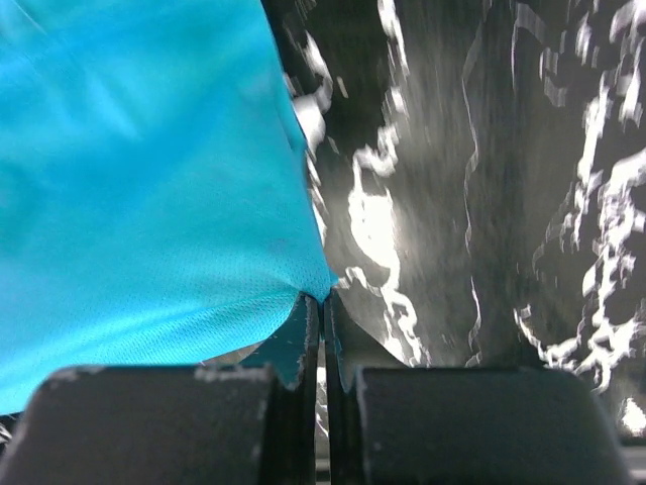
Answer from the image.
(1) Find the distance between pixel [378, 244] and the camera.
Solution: 23.3 cm
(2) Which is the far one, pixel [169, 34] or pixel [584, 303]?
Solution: pixel [584, 303]
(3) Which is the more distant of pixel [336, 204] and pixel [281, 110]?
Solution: pixel [336, 204]
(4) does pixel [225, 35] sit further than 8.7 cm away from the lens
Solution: yes
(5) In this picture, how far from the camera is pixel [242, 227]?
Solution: 18.2 cm
